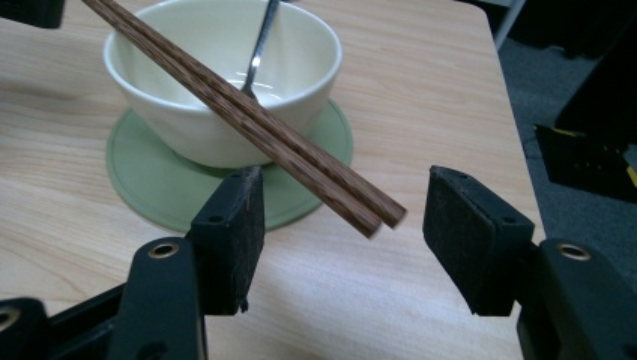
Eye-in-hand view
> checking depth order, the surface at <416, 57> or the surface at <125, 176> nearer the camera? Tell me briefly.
The surface at <125, 176> is closest.
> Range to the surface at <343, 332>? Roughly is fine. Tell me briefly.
It's roughly 6 inches from the lens.
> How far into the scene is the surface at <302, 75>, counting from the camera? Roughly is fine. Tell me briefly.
9 inches.
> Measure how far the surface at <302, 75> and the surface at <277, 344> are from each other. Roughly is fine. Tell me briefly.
Approximately 6 inches.
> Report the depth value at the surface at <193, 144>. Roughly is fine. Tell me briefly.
It's roughly 6 inches from the lens.
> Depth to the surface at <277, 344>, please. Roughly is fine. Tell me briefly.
About 6 inches.
